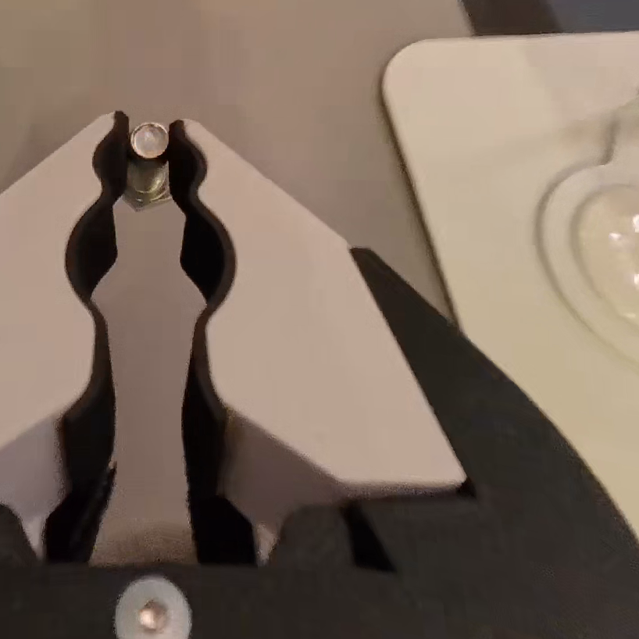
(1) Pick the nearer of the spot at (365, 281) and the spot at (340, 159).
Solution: The nearer one is the spot at (365, 281).
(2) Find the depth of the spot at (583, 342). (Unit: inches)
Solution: 11.0 in or so.
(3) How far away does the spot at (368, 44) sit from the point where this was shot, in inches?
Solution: Estimated at 11.4 in.
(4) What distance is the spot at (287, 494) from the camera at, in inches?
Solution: It's roughly 2.9 in from the lens.
